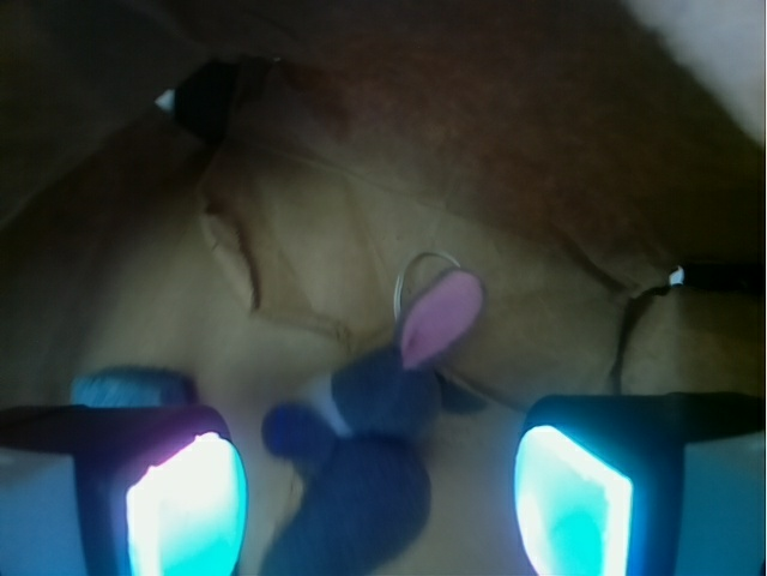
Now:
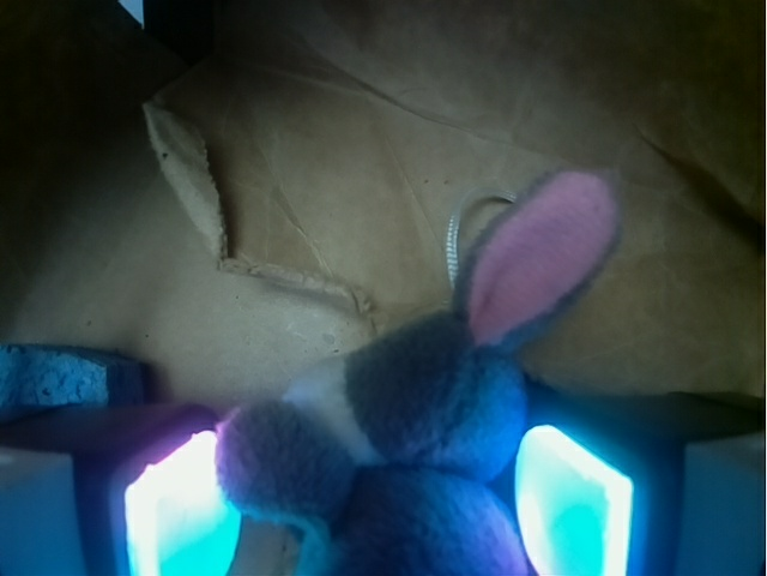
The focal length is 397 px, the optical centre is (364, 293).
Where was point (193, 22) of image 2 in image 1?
[210, 114]
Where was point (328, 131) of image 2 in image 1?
[315, 202]
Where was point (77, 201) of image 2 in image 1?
[130, 255]
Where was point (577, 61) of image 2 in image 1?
[492, 157]
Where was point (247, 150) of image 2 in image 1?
[258, 220]
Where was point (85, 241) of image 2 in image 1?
[139, 285]
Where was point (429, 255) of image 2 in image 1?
[385, 293]
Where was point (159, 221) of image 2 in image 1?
[194, 269]
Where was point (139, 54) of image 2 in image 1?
[167, 137]
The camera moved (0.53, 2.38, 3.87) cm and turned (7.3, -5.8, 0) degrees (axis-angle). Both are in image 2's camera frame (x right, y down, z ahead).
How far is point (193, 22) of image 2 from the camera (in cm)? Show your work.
Match in image 1: (210, 114)
Lens distortion: too large to triangulate
Estimated depth ~ 8.5 cm
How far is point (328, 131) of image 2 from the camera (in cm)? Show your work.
Match in image 1: (315, 202)
Lens distortion: small
Corrected for the turn = (315, 202) rotated by (-7.3, 5.8, 0) degrees = (356, 255)
Parallax in y = 255 - 131 = 124 px
Pixels from centre = 255 - 293 = -38 px
Depth = (focal length * move down - pixels from centre * move ahead) / parallax = (397 * 2.38 - (-38) * 3.87) / 124 = (944.86 - (-147.06)) / 124 = 1091.92 / 124 = 8.8 cm
